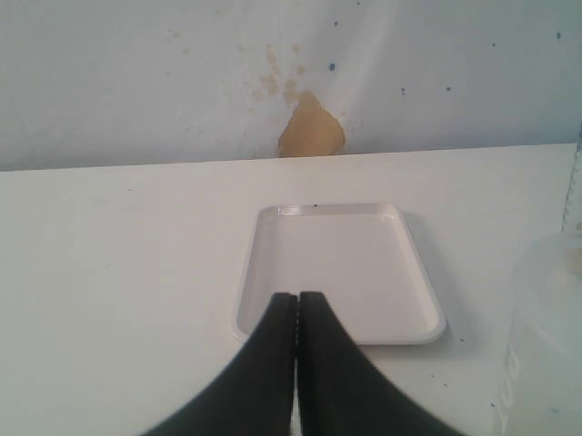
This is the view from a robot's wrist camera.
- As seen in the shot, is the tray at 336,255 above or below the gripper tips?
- above
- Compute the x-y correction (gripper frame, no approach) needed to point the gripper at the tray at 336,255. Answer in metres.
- right 0.049 m; down 0.151 m
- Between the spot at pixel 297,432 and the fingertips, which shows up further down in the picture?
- the spot at pixel 297,432
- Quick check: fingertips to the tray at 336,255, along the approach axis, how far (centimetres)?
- around 32.1 cm
